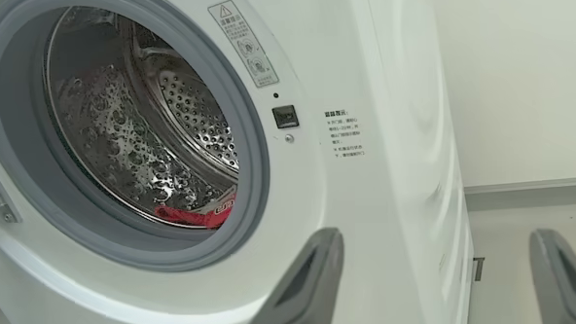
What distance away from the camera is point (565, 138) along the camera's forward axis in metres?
0.917

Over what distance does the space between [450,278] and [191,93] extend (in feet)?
1.557

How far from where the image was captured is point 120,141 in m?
0.752

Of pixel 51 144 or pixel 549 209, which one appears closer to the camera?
pixel 51 144

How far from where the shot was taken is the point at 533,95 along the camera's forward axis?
909mm

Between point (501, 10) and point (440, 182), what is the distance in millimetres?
434

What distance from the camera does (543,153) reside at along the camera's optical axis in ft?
3.101

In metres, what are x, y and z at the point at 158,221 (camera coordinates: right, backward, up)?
(-0.162, -0.677, -0.079)

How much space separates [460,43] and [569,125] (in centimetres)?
27.9

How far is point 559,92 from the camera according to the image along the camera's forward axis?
889 millimetres

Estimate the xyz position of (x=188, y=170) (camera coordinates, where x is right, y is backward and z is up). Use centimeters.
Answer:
(-14.0, -77.0, -1.6)

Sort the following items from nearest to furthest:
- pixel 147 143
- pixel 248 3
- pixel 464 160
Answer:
pixel 248 3 → pixel 147 143 → pixel 464 160

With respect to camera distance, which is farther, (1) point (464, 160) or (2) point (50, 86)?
(1) point (464, 160)

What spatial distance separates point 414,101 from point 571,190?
2.479 feet

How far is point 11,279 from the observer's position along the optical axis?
69.8cm

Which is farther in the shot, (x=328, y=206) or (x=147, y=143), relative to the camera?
(x=147, y=143)

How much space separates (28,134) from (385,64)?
0.426 metres

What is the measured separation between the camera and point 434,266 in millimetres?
522

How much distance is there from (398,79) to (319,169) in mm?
124

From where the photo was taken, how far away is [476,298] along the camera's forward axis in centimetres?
81.7

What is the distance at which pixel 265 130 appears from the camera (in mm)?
495

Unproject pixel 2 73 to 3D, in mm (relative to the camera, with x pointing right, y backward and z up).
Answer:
(-286, -599, 86)

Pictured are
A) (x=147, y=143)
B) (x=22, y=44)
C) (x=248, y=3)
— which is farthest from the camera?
(x=147, y=143)
